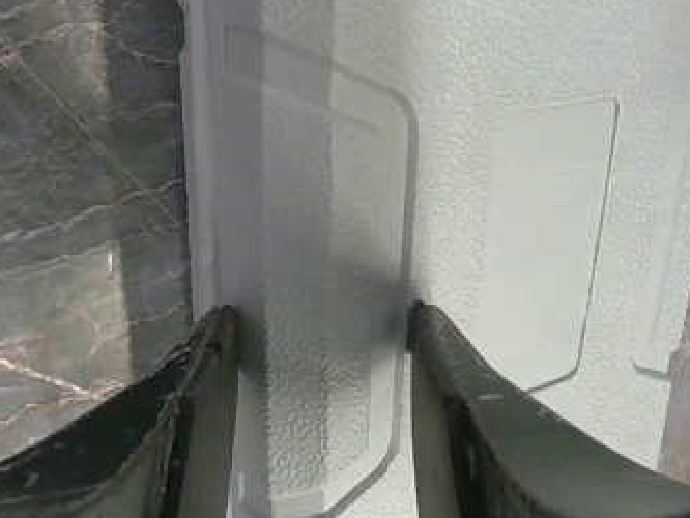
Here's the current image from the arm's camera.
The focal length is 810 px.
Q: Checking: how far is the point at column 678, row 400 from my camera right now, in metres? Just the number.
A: 0.307
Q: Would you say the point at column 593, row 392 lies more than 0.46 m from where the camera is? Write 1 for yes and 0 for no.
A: 0
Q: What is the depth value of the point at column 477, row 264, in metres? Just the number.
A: 0.153
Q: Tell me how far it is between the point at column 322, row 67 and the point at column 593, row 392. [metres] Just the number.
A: 0.108
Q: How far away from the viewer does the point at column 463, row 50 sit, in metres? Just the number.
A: 0.133
